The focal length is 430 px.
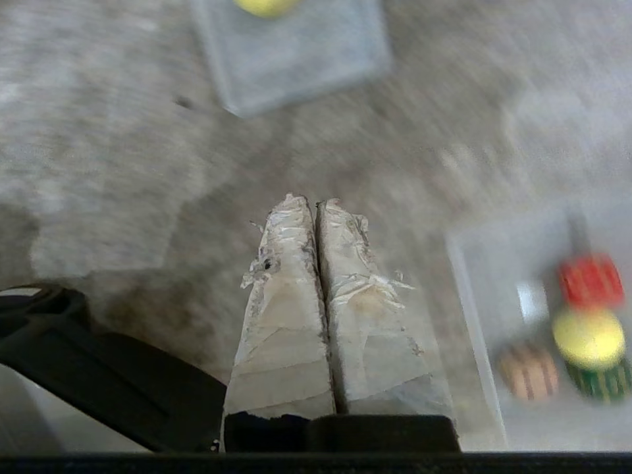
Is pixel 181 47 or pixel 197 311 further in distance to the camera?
pixel 197 311

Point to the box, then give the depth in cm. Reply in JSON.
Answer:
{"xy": [474, 295], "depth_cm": 53.4}

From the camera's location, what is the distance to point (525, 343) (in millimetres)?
549

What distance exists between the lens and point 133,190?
49.3 cm

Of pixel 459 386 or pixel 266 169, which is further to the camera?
pixel 459 386

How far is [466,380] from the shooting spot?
1.840 ft

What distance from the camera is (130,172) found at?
48.9cm

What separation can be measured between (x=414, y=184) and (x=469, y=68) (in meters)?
0.14

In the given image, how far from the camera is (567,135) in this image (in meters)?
0.50

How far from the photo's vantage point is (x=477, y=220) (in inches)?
20.22

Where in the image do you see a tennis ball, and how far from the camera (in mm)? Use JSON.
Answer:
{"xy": [589, 338], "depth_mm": 497}

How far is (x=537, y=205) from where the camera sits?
512 mm

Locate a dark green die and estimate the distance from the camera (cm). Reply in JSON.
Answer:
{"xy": [600, 383], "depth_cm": 51.5}

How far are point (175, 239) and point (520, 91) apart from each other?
42.8 centimetres

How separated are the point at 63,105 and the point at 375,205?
1.259 feet

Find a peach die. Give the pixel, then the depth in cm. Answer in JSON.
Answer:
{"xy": [528, 372], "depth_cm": 50.9}

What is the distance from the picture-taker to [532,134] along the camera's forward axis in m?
0.49

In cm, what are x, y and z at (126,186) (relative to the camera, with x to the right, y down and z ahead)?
(-22.9, -6.1, 49.2)

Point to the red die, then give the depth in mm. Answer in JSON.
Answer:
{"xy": [591, 281], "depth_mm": 481}

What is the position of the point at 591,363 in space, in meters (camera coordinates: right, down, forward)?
(0.313, 0.144, 0.511)

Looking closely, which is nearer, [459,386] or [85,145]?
[85,145]

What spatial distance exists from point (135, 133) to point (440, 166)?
35.4 cm
